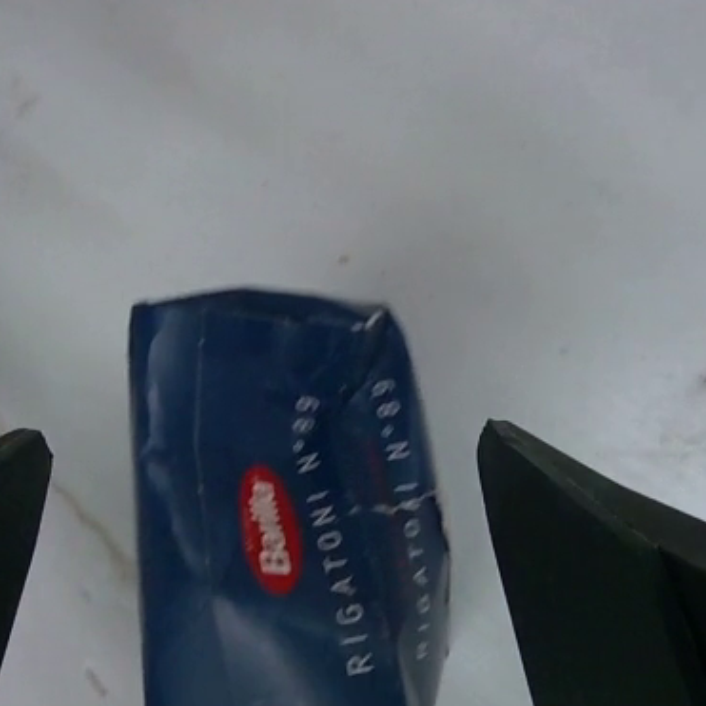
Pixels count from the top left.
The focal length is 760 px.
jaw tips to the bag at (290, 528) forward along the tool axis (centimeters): 1.5
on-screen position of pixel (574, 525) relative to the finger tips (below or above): below
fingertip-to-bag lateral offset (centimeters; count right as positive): 0.6
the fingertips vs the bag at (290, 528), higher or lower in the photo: higher
